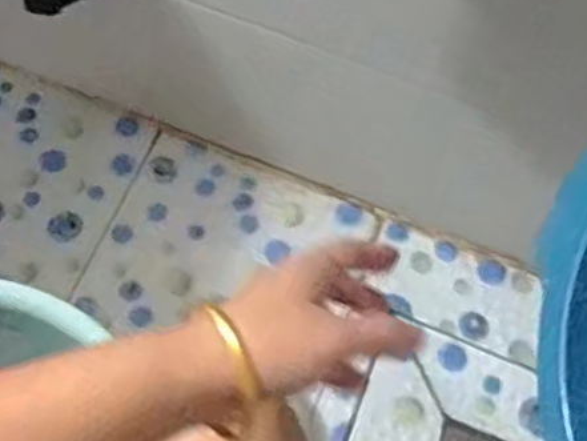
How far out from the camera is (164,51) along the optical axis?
3.617 ft

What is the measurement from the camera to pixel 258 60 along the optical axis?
110.0 cm

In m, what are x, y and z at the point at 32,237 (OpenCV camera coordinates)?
(-0.307, 0.021, 0.974)

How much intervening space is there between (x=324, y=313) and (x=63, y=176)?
2.386 feet

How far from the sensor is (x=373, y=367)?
3.158 ft

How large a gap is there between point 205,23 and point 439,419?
0.559 metres

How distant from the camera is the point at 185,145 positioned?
41.95 inches

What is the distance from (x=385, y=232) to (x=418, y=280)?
0.225ft

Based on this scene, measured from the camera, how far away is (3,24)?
1.095 meters

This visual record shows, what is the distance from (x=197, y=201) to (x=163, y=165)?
0.224 feet

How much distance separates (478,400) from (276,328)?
0.670 metres

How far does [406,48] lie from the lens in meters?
1.052

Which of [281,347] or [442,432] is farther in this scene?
[442,432]

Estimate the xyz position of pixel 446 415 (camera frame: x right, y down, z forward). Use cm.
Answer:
(16.2, 20.9, 96.1)

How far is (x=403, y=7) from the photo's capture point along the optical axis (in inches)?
40.85

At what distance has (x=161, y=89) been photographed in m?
1.110

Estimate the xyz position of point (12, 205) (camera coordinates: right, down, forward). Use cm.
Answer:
(-33.6, -1.7, 98.6)

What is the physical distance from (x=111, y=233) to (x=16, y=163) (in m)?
0.154

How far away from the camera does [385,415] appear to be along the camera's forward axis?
0.944 meters
